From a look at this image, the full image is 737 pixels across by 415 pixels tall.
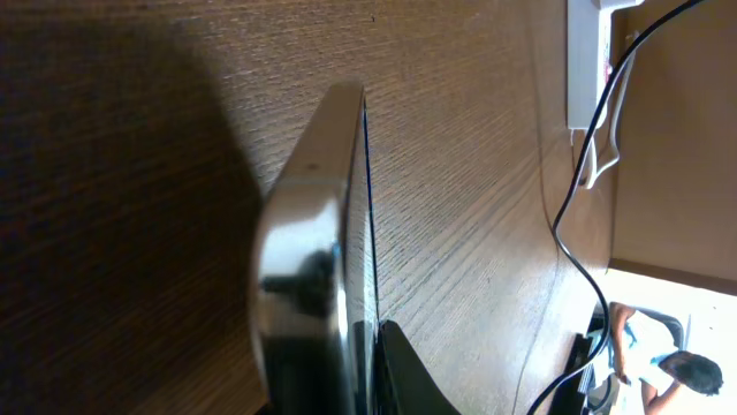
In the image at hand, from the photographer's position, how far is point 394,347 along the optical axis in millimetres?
77

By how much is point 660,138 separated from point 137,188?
2.610ft

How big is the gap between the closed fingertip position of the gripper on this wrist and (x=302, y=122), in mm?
65

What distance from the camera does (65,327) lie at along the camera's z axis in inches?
2.83

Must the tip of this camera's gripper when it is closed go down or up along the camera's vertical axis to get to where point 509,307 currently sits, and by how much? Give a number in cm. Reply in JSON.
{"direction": "down", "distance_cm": 4.0}

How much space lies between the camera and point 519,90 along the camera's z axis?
9.90 inches

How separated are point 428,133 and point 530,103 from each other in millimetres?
143

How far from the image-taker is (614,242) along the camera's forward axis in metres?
0.76

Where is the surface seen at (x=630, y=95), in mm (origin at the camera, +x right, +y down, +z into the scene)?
(451, -195, 639)

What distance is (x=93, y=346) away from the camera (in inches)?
2.99

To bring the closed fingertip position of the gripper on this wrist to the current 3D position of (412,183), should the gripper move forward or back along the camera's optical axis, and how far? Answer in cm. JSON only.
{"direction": "forward", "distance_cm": 6.5}

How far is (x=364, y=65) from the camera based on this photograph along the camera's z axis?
0.13 m

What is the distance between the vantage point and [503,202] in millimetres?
245

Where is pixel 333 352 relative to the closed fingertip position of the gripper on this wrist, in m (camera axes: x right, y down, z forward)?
(-0.004, -0.015, -0.046)

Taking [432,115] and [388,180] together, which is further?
[432,115]

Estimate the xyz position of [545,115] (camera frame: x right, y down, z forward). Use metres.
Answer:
(0.142, -0.075, 0.300)

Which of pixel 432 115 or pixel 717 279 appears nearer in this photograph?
pixel 432 115

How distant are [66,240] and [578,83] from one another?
0.38 meters

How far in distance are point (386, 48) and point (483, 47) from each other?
8.9cm

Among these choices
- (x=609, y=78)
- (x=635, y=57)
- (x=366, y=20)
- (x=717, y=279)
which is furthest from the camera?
(x=717, y=279)

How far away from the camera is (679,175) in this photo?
25.42 inches

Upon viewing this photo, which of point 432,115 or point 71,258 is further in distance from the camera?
point 432,115

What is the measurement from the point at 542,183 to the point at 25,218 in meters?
0.32

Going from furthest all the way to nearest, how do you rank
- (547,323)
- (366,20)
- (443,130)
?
(547,323), (443,130), (366,20)

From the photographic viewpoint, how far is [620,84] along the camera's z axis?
58.1 cm

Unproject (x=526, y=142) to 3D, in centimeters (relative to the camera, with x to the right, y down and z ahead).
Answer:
(11.4, -4.8, 27.1)

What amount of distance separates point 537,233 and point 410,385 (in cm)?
28.6
